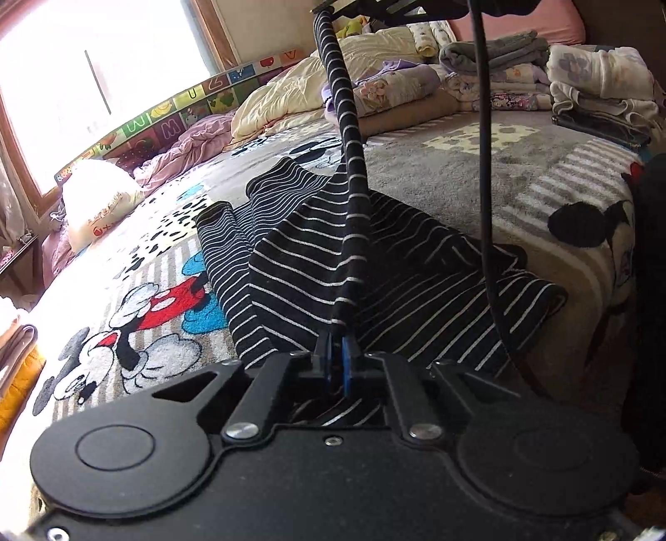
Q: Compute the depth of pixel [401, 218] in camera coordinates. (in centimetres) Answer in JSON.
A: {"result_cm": 22.8}
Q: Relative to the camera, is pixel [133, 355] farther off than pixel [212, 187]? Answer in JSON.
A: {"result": false}
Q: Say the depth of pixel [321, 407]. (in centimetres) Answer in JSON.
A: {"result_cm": 13.4}
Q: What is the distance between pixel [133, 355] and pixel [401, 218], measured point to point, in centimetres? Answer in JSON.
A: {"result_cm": 26.2}
